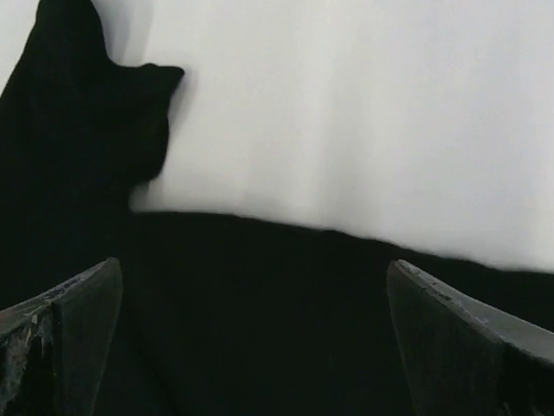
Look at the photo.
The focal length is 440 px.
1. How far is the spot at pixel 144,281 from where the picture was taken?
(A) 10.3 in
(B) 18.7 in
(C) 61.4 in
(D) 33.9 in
A
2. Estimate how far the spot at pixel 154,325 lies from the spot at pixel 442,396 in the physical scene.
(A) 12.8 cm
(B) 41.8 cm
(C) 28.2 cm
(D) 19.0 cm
D
